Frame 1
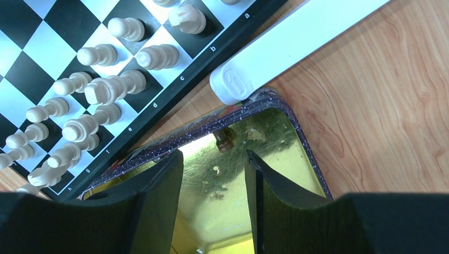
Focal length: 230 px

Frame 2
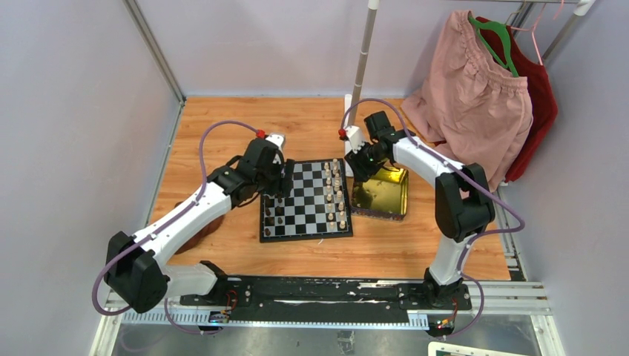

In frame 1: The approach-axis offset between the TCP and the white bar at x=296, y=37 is 0.06 m.
